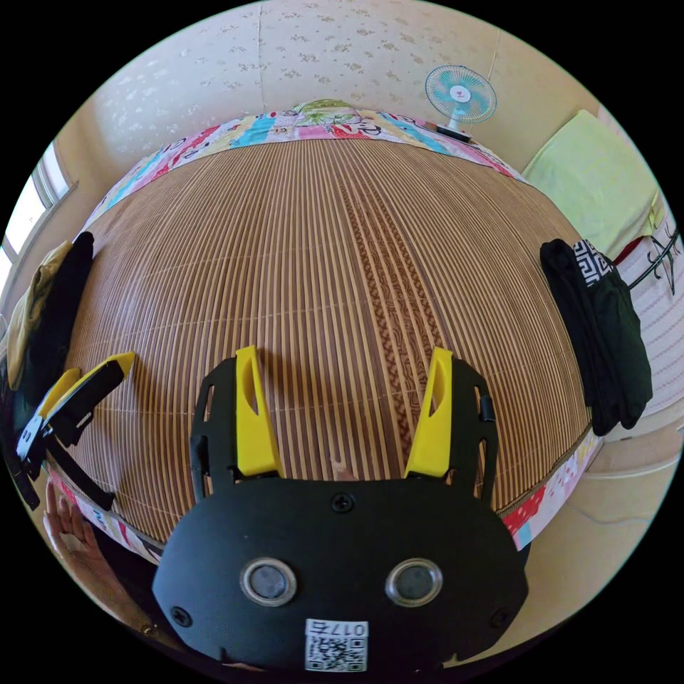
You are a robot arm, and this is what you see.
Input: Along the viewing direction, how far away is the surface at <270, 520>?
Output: 3.9 cm
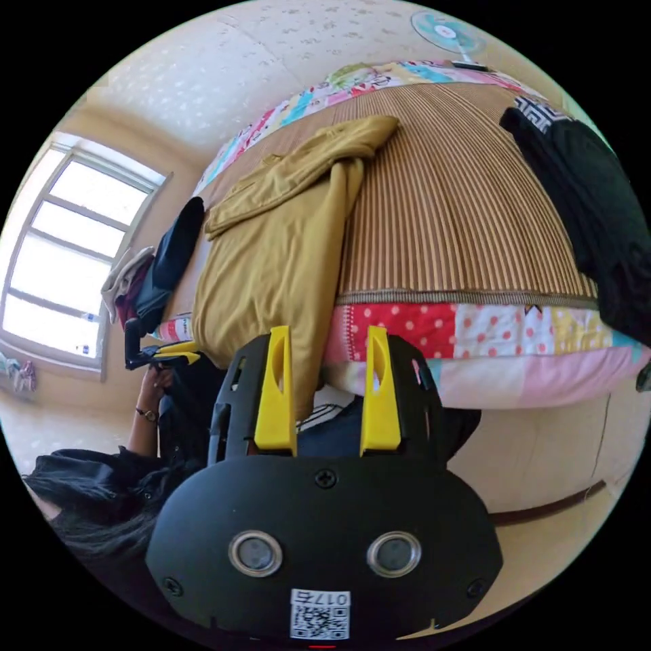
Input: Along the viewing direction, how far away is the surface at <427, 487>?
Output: 3.9 cm
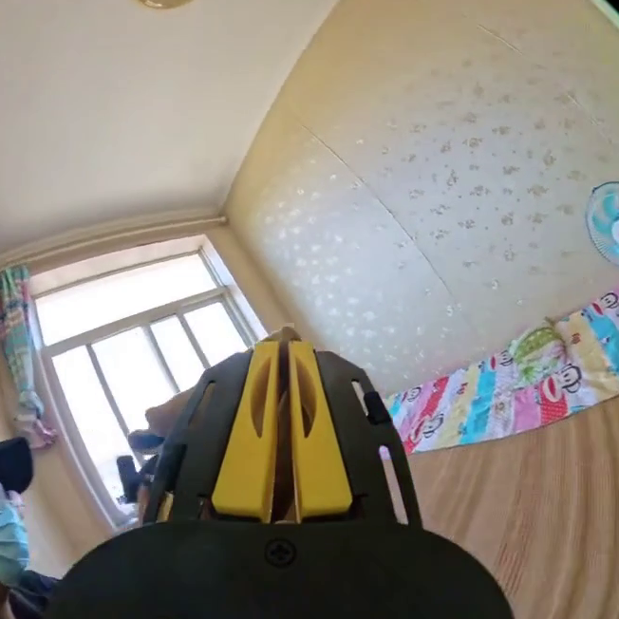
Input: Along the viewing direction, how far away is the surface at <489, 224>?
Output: 126.8 cm
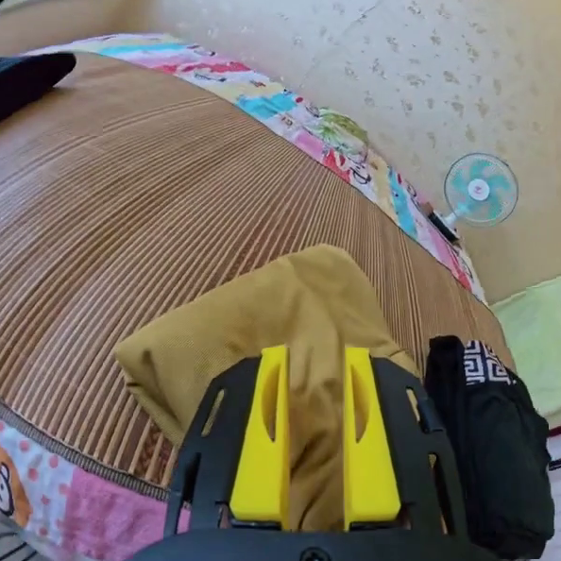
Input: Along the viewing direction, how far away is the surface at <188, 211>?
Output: 33.1 cm
